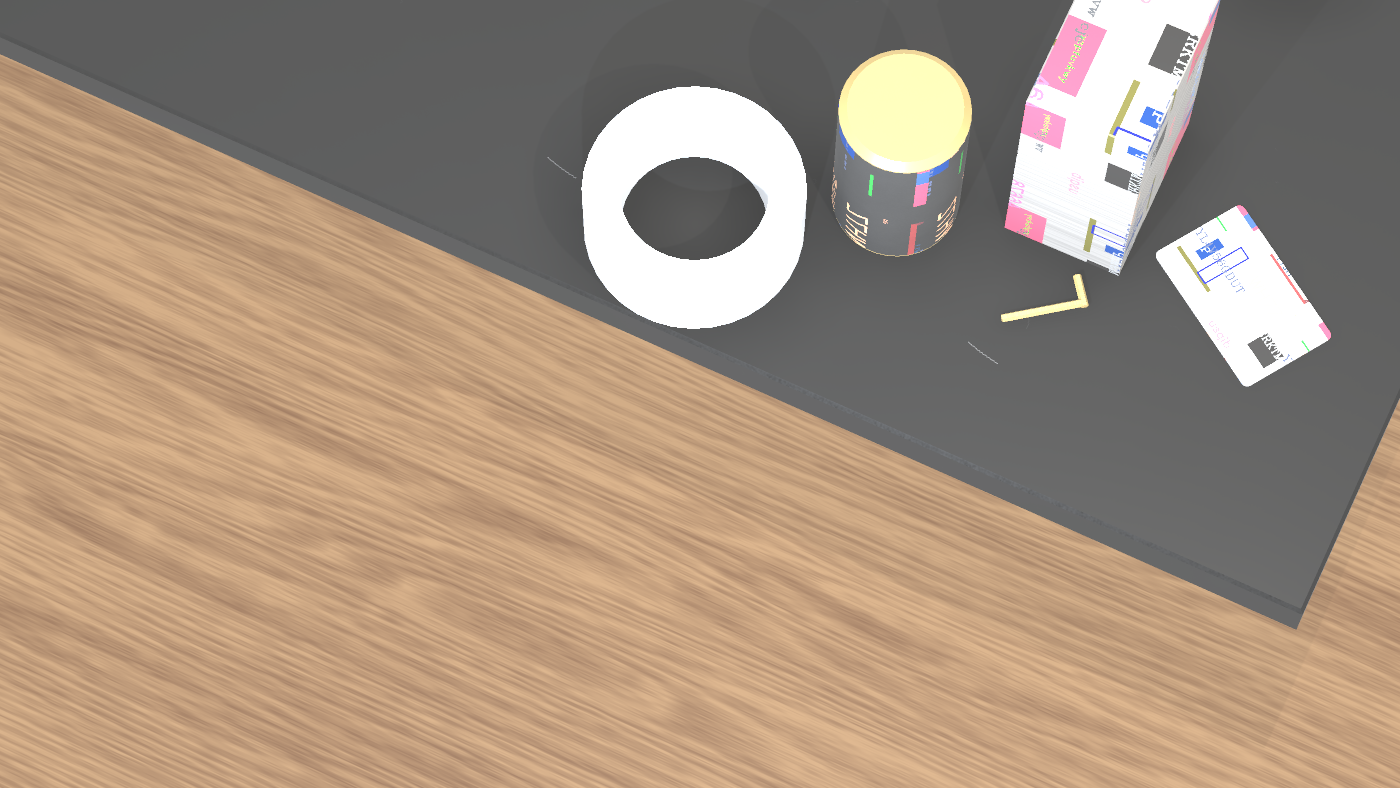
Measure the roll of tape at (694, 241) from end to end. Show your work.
Actual size ≈ 12.3 cm
Edges: (694, 87), (694, 328)
Apparent size = 328 - 87 = 241 px
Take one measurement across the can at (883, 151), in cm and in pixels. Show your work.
Actual size ≈ 6.5 cm
Edges: (835, 147), (965, 158)
Apparent size = √((965 - 835)² + (158 - 147)²) = 130 px
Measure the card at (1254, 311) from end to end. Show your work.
Actual size ≈ 8.6 cm
Edges: (1197, 228), (1289, 362)
Apparent size = √((1289 - 1197)² + (362 - 228)²) = 163 px
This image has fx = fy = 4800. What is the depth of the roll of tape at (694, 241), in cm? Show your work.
Distance from the camera = focal length × actual size / apparent size = 4800 × 12.3 / 241 = 245.0 cm
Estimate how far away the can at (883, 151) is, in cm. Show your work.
Distance from the camera = focal length × actual size / apparent size = 4800 × 6.5 / 130 = 240.0 cm
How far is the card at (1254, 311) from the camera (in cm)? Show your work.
Distance from the camera = focal length × actual size / apparent size = 4800 × 8.6 / 163 = 253.3 cm
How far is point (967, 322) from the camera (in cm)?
246.0
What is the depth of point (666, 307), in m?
2.434
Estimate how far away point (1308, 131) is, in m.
2.496
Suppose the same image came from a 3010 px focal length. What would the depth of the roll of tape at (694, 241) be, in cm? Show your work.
Distance from the camera = focal length × actual size / apparent size = 3010 × 12.3 / 241 = 153.6 cm
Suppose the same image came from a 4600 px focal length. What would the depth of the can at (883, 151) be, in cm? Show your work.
Distance from the camera = focal length × actual size / apparent size = 4600 × 6.5 / 130 = 230.0 cm
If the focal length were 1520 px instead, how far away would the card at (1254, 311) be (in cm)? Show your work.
Distance from the camera = focal length × actual size / apparent size = 1520 × 8.6 / 163 = 80.2 cm
